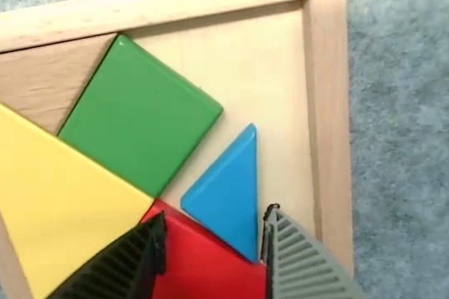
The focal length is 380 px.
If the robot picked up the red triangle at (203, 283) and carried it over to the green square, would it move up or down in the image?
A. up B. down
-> A. up
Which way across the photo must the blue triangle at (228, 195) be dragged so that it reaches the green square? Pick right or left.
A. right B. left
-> B. left
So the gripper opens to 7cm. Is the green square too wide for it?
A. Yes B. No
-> B. No
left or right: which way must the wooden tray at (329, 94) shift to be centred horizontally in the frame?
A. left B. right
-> A. left
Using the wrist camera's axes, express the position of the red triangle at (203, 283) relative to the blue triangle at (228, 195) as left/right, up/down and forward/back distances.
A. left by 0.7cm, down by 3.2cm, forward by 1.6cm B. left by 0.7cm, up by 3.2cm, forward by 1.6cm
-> A. left by 0.7cm, down by 3.2cm, forward by 1.6cm
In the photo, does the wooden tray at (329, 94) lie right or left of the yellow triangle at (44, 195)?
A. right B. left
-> A. right
